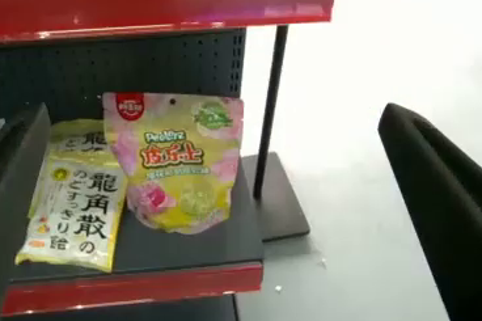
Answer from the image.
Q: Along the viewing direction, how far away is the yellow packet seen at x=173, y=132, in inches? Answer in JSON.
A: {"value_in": 20.9}
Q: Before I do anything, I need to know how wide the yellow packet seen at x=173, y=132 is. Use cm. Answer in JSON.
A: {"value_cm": 15.2}
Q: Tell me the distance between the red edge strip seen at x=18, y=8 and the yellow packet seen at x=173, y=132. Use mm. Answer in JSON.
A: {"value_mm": 294}
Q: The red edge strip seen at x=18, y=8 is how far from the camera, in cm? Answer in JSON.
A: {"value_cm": 26.1}
